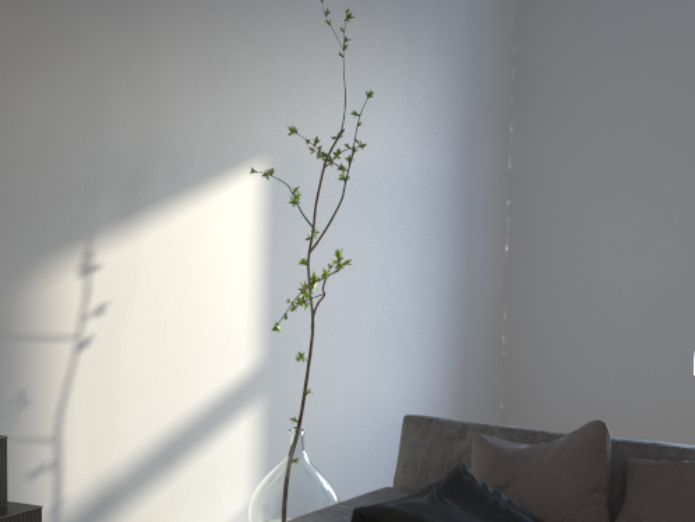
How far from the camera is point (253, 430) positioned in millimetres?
3972

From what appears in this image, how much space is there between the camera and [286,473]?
140 inches

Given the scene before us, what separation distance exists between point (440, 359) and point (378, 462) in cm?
67

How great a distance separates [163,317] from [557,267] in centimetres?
269

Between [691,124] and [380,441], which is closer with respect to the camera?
[380,441]

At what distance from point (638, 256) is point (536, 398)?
2.75 ft

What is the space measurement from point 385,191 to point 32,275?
192 centimetres

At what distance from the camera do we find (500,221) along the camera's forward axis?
19.1 feet

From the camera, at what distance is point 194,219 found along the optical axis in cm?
367

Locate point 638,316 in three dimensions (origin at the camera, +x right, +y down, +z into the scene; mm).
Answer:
(1335, 249, 5595)

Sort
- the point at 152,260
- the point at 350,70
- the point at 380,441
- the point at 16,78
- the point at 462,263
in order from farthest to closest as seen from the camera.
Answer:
1. the point at 462,263
2. the point at 380,441
3. the point at 350,70
4. the point at 152,260
5. the point at 16,78

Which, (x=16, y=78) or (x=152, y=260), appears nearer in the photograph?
(x=16, y=78)

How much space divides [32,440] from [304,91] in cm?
162

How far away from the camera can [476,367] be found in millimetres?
5628

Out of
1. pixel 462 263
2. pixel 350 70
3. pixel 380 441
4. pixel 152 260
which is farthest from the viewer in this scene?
pixel 462 263

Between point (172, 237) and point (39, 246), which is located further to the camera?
point (172, 237)

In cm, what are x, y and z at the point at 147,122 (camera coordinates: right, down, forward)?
(-54, -37, 347)

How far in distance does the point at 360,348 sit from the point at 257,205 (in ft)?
2.88

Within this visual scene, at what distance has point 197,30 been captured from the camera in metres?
3.66

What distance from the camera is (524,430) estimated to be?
3497mm

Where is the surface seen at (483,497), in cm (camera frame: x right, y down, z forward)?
(34, 60, 310)

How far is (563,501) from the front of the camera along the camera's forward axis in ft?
10.5

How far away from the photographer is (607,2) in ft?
18.6
